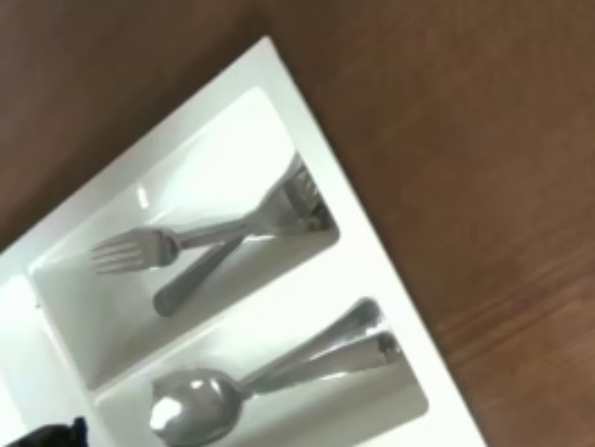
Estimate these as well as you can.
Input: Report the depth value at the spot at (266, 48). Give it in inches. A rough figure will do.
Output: ~16 in.
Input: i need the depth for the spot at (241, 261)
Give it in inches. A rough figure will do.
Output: ~19 in.
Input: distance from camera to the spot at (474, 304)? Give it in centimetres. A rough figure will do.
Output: ~41 cm.
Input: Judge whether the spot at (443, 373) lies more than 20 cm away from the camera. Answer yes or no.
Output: Yes.
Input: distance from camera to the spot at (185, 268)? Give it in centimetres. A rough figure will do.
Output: ~52 cm.
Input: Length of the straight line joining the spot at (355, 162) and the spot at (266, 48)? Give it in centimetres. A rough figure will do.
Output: ~9 cm.
